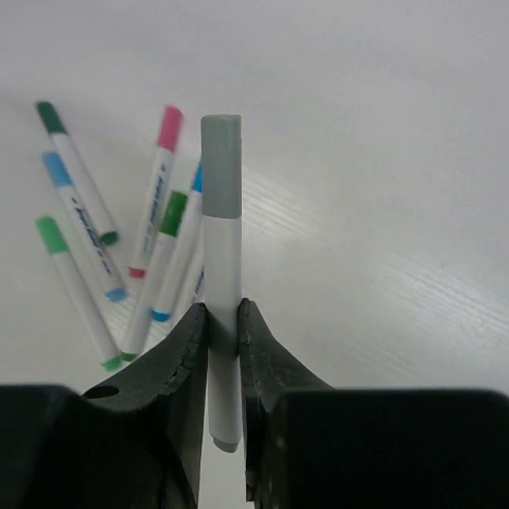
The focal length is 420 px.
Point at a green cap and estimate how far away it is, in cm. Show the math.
Pixel: (177, 198)
Edge pixels: (167, 233), (180, 192)
Size in the image = sqrt((180 - 167)^2 + (233 - 192)^2) = 43 px
Physical size: about 2.9 cm
Distance from the camera = focal length * physical size / size in the image = 420 * 2.9 / 43 = 28.3 cm
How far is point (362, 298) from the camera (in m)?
0.260
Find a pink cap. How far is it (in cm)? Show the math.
Pixel: (172, 119)
Edge pixels: (166, 147), (175, 107)
Size in the image = sqrt((175 - 166)^2 + (147 - 107)^2) = 41 px
Physical size: about 2.8 cm
Distance from the camera = focal length * physical size / size in the image = 420 * 2.8 / 41 = 28.7 cm
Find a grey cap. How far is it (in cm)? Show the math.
Pixel: (222, 138)
Edge pixels: (220, 114), (223, 217)
Size in the image = sqrt((223 - 220)^2 + (217 - 114)^2) = 103 px
Physical size: about 3.1 cm
Distance from the camera = focal length * physical size / size in the image = 420 * 3.1 / 103 = 12.6 cm
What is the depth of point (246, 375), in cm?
8.3
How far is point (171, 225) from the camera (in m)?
0.275
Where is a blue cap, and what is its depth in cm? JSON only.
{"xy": [59, 177], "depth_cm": 29.1}
